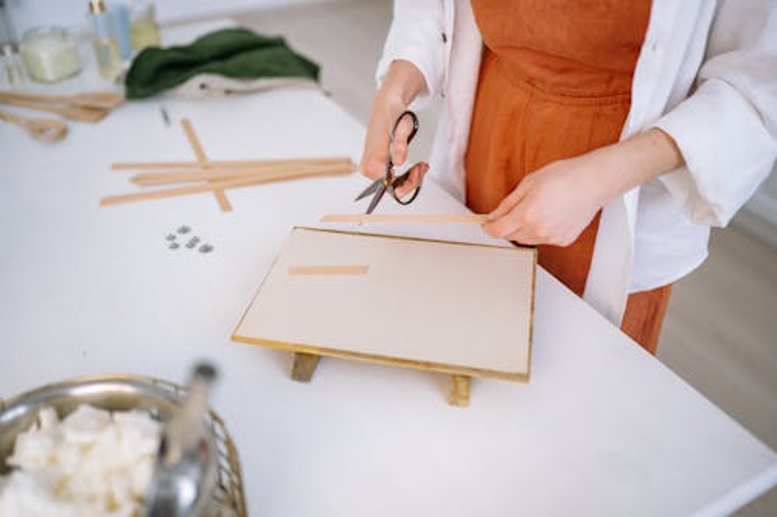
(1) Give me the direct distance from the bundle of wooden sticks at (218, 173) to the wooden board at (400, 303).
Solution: 1.2 feet
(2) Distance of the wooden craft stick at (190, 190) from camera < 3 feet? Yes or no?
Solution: no
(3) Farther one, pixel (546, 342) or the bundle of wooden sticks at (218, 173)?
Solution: the bundle of wooden sticks at (218, 173)
